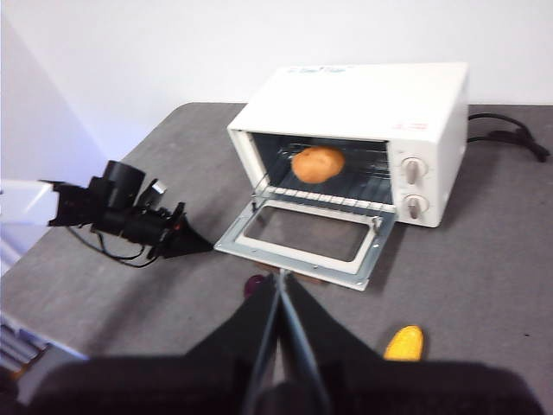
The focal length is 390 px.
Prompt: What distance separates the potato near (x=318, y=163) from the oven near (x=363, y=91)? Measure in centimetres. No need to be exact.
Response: 14cm

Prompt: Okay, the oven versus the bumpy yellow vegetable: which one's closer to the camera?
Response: The bumpy yellow vegetable

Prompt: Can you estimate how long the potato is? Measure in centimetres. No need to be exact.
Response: 9cm

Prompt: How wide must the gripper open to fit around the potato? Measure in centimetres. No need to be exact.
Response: 6cm

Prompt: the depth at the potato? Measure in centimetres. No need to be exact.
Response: 66cm

